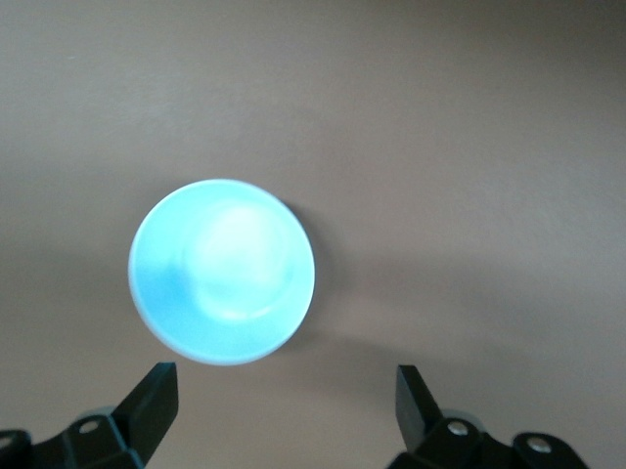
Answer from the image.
the blue bowl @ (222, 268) sideways correction (millimeters) = left: 57
TCP to the blue bowl along tool axis (millimeters) = 121
the blue bowl vertical alignment error from the gripper's centerline, hand camera (millimeters) = up: 22
